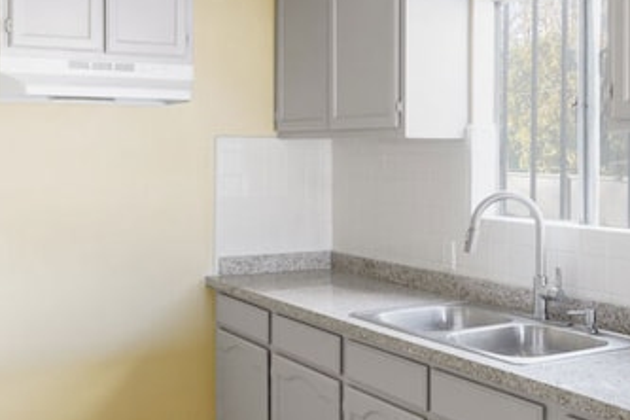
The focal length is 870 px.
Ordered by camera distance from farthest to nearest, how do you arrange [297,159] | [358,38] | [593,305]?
[297,159] > [358,38] > [593,305]

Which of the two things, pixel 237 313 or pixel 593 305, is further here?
pixel 237 313

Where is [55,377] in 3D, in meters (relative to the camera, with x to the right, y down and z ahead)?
(-1.05, 0.68, 3.60)

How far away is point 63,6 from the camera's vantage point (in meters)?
3.19

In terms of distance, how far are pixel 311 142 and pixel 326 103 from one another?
1.85 ft

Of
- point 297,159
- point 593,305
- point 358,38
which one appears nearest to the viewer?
point 593,305

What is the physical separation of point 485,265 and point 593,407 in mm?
1283

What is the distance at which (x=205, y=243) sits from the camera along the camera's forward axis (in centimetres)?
389

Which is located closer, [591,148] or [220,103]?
[591,148]

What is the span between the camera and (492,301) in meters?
3.17

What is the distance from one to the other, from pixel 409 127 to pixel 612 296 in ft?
2.99

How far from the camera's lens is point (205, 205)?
3885 millimetres

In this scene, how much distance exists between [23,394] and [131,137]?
112 cm

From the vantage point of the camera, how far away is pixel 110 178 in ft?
12.0

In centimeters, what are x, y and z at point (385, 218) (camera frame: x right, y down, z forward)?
(30, 3, 381)

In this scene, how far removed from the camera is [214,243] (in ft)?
12.8

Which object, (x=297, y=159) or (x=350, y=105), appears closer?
(x=350, y=105)

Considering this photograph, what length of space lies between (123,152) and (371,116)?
1098 mm

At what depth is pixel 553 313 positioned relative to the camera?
2858 millimetres

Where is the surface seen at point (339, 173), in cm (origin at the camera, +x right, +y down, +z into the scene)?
(12, -18, 413)

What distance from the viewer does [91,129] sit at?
3604 mm

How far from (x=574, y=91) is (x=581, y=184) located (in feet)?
1.05

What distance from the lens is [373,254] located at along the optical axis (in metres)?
3.88
